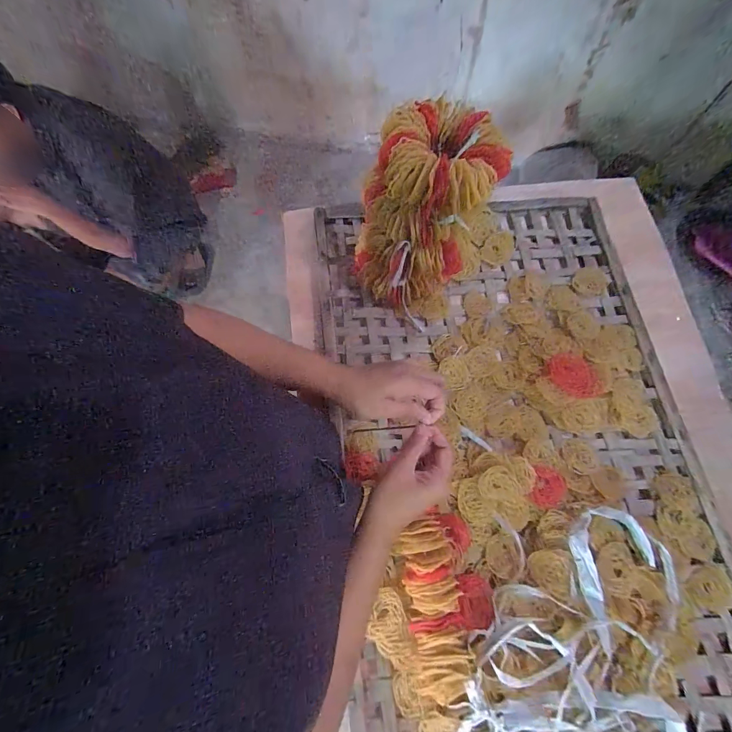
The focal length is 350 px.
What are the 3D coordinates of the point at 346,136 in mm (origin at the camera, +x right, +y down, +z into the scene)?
(-88, -1032, 1588)

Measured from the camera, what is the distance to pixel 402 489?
36.9cm

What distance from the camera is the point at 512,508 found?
540mm

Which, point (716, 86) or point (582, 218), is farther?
point (716, 86)

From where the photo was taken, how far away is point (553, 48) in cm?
111.4

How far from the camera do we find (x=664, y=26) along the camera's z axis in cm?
103.7

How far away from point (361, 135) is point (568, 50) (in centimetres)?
79.5

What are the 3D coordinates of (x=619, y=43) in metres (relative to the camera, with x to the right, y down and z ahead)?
(0.778, -0.990, 1.083)

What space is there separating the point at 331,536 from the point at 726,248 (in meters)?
1.80

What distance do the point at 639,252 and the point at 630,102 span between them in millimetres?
946

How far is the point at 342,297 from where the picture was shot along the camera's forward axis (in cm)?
67.1

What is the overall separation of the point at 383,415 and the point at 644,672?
0.51 metres

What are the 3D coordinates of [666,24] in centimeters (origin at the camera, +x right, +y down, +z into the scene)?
(87.9, -99.9, 103.3)

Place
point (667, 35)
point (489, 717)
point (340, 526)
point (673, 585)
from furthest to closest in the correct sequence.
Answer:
point (667, 35) → point (673, 585) → point (489, 717) → point (340, 526)

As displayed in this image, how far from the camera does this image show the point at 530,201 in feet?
2.39

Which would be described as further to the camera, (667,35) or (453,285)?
(667,35)

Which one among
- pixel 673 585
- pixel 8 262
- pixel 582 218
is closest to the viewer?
pixel 8 262

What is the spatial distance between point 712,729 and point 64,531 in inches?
31.95

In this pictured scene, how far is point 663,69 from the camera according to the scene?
1133 millimetres

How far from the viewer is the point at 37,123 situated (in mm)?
839

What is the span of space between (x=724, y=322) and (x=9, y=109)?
223.9 cm

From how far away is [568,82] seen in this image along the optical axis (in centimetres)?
120.1

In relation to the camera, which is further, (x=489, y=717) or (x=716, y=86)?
(x=716, y=86)
